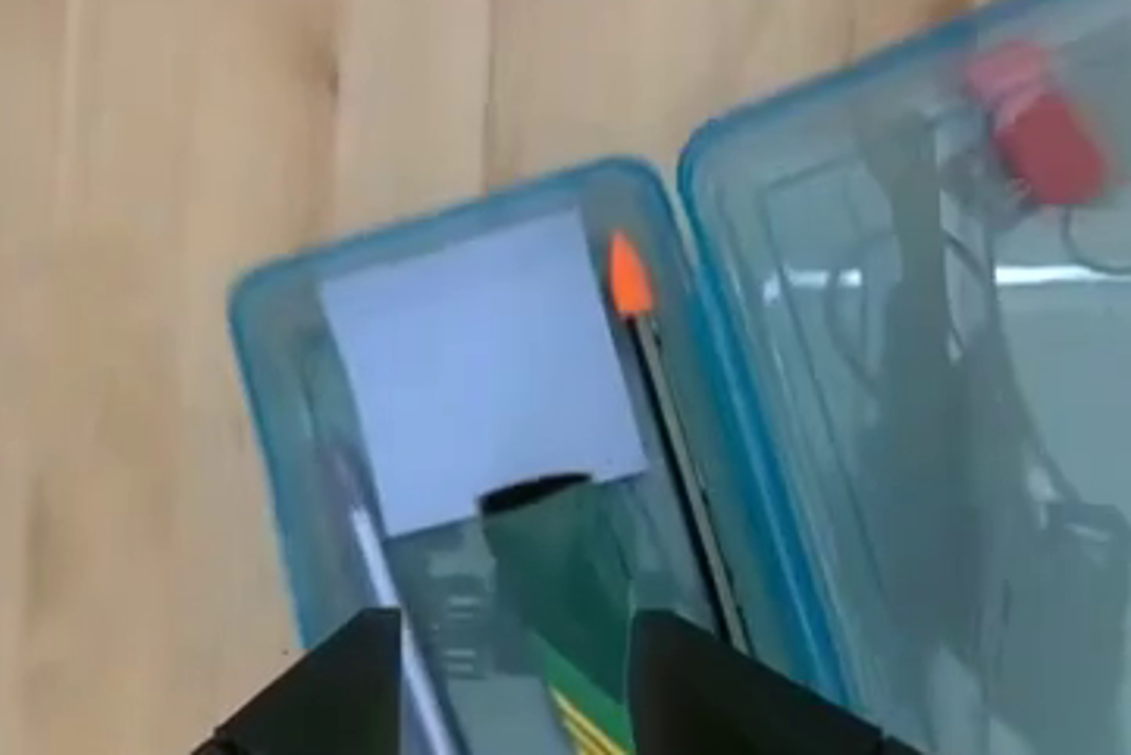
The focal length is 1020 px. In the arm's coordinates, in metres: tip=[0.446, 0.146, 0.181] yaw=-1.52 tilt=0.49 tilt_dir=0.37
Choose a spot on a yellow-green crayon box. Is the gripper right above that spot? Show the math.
Yellow-green crayon box: at (581, 637)
Spot straight below the gripper: (567, 611)
Offset right in the image ≈ 0.003 m
Offset up in the image ≈ -0.006 m
Image right, in the arm's axes = (cos(yaw), sin(yaw)) = (cos(-1.52), sin(-1.52)) = (0.051, -0.999)
Image up, in the arm's axes = (-sin(yaw), cos(yaw)) = (0.999, 0.051)
Move = offset right × image right + offset up × image up = 0.003 × (0.051, -0.999) + (-0.006) × (0.999, 0.051) = (-0.006, -0.003) m
Goal = tip + move = (0.446, 0.146) + (-0.006, -0.003) = (0.440, 0.143) m
Length of the move = √((-0.006)² + (-0.003)²) = 0.007 m
Lined up (within 0.02 m)? 0.007 < 0.02, so yes
